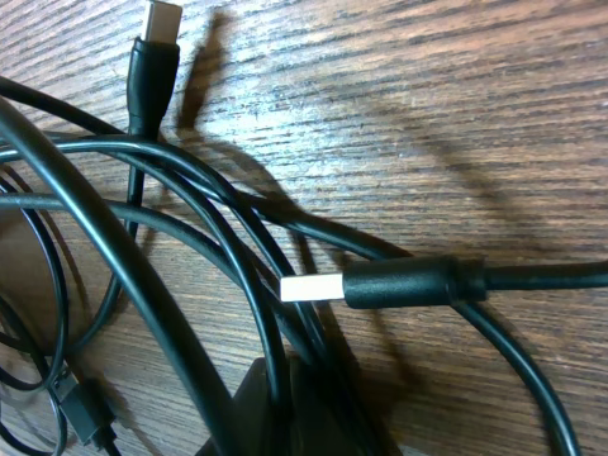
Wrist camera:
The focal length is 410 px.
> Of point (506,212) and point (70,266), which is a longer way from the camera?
point (70,266)
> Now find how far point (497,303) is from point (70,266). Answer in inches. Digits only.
4.8
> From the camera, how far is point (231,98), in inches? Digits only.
3.4
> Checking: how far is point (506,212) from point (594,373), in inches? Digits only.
1.2
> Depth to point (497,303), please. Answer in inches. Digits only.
2.8
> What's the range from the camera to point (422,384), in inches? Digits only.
3.2
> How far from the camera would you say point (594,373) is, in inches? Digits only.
2.7
